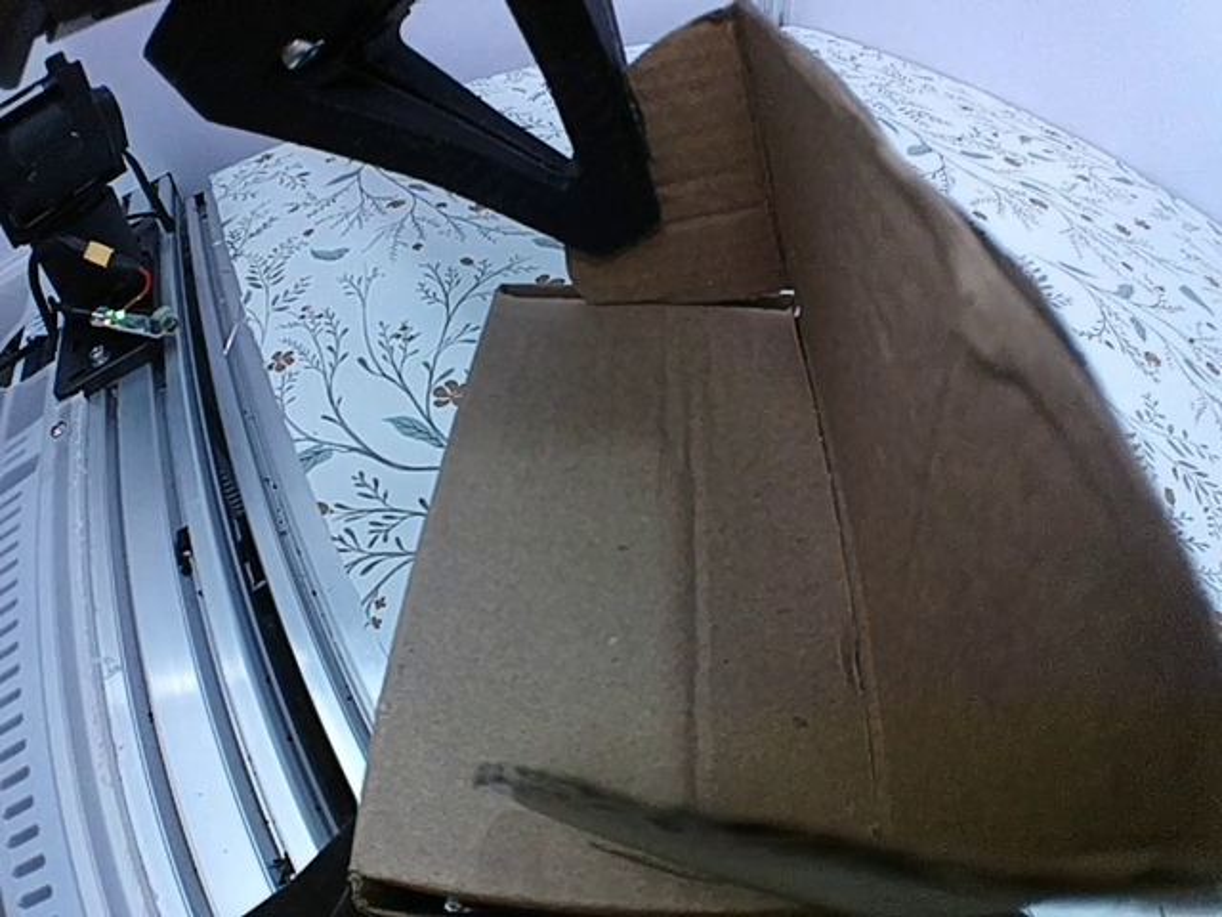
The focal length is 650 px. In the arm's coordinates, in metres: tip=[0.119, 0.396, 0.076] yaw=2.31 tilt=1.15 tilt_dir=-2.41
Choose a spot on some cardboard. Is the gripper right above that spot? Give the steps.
Cardboard: at (825, 564)
Where the gripper would land: (621, 790)
Offset right in the image ≈ 0.027 m
Offset up in the image ≈ 0.022 m
Image right, in the arm's axes = (cos(yaw), sin(yaw)) = (cos(2.31), sin(2.31)) = (-0.674, 0.739)
Image up, in the arm's axes = (-sin(yaw), cos(yaw)) = (-0.739, -0.674)
Move = offset right × image right + offset up × image up = 0.027 × (-0.674, 0.739) + 0.022 × (-0.739, -0.674) = (-0.034, 0.005) m
New position = tip + move = (0.119, 0.396) + (-0.034, 0.005) = (0.085, 0.401) m
Length of the move = √((-0.034)² + 0.005²) = 0.034 m
Lined up (within 0.02 m)? 0.034 ≥ 0.02, so no
